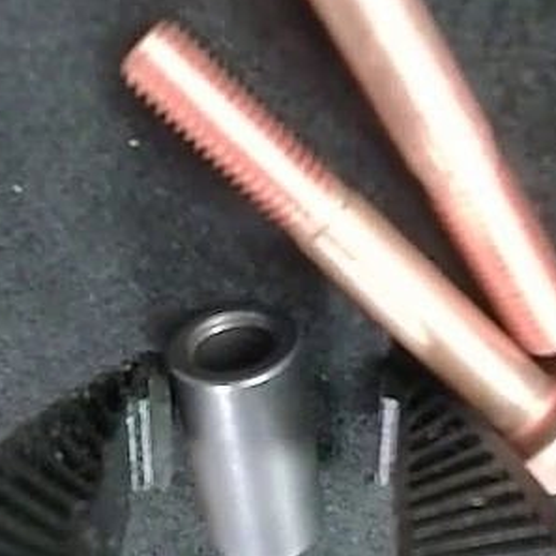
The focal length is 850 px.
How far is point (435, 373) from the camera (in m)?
0.12
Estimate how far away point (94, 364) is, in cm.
14.4
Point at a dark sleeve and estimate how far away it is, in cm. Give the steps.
Position in the image: (251, 455)
Edges: (187, 450), (313, 421)
Span in the image = √((313 − 187)² + (450 − 421)²) = 129 px
Real span ≈ 1.9 cm
Distance = focal length × real span ÷ span in the image = 850 × 1.9 ÷ 129 = 12.5 cm
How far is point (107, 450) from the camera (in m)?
0.11
